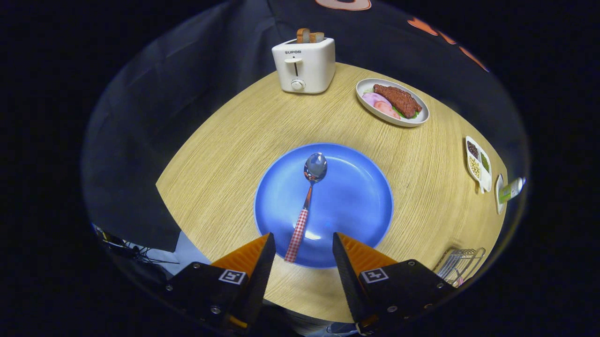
distance from the spoon seen at (307, 206) to the blue plate seen at (356, 196)? Roughly is fine. Say it as you would aloud. three inches
Is the gap between the camera and the point at (288, 144) smaller than 20 inches? Reply YES or NO. YES
Does the spoon seen at (307, 206) appear deeper in the image than the point at (175, 160)? Reply YES or NO. NO
Would you say the blue plate seen at (356, 196) or the point at (308, 105) is farther from the camera? the point at (308, 105)
Estimate the camera's range to the white toaster seen at (304, 65). Roughly is fine. Say it as you would aloud. ten inches
between the point at (340, 85) and the point at (283, 216) which is further from camera the point at (340, 85)
